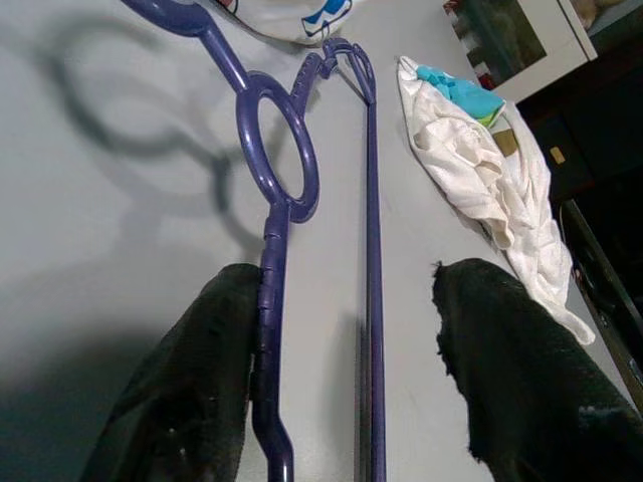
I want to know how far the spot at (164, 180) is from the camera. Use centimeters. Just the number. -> 12.2
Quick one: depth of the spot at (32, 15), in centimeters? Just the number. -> 11.0
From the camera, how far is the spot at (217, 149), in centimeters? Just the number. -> 14.5
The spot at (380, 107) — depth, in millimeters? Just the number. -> 293
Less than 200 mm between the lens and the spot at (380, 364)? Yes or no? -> yes
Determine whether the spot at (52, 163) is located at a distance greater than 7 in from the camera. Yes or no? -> no
